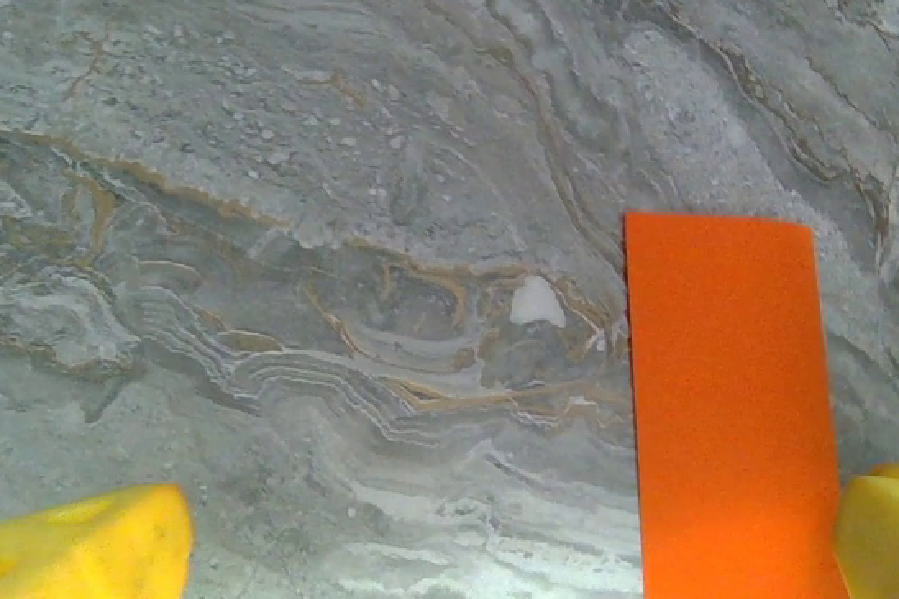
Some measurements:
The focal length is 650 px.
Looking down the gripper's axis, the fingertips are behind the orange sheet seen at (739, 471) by 12 cm.
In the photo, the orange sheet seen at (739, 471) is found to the right of the gripper.
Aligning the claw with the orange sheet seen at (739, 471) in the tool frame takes 9 cm to the right and 10 cm down.
